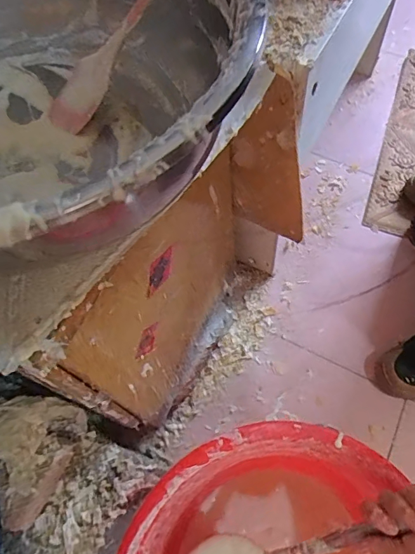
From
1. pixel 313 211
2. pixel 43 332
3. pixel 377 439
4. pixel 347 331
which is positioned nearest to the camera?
pixel 43 332

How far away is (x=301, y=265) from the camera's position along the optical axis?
0.95 meters

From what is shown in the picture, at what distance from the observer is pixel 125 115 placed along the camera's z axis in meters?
0.42

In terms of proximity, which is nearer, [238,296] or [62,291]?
[62,291]

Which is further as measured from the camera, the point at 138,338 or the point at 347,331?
the point at 347,331

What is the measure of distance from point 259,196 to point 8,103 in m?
0.35

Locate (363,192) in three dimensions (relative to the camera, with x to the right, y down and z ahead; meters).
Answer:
(0.398, -0.215, 1.029)

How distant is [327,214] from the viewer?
100.9 centimetres

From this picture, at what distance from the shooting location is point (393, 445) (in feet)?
2.54

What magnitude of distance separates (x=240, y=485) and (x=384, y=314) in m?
0.46

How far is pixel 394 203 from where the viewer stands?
3.279 feet

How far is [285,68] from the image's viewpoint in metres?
0.43

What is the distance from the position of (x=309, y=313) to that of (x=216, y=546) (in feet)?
1.58

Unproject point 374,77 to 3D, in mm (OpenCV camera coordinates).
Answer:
(493, -587, 1173)

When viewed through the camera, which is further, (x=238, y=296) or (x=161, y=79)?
(x=238, y=296)

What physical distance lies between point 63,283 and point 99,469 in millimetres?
384

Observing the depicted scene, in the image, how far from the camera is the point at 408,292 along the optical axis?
0.91m

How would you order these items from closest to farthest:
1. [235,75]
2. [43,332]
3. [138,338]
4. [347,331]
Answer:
[235,75], [43,332], [138,338], [347,331]

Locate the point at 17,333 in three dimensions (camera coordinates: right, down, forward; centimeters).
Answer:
(-13.3, 3.9, 32.4)

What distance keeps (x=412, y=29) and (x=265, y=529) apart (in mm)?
1423

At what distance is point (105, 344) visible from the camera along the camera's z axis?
44.6cm

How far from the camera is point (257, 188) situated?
633mm

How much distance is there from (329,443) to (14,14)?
0.58 metres
